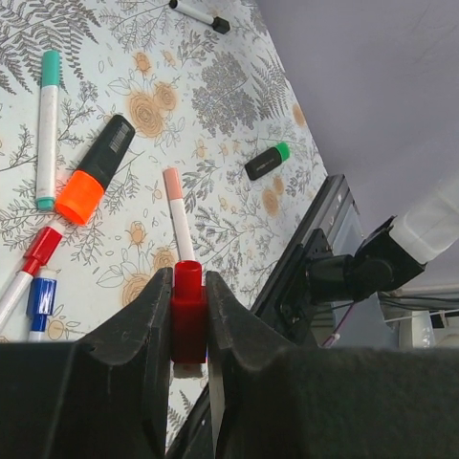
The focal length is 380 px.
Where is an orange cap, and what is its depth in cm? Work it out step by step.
Position in the image: (79, 198)
Endpoints: (66, 218), (93, 177)
Span in pixels = √((93 − 66)² + (218 − 177)²) = 49 px
Actual span ≈ 3.6 cm
Depth = focal length × actual span / span in pixels = 380 × 3.6 / 49 = 27.9 cm
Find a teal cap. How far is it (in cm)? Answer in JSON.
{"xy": [45, 205], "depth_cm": 25.2}
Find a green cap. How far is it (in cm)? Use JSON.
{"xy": [52, 56], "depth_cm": 27.7}
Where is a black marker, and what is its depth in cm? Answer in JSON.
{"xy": [274, 155], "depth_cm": 50.2}
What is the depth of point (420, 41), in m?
0.560
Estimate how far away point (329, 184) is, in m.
0.693
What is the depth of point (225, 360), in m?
0.065
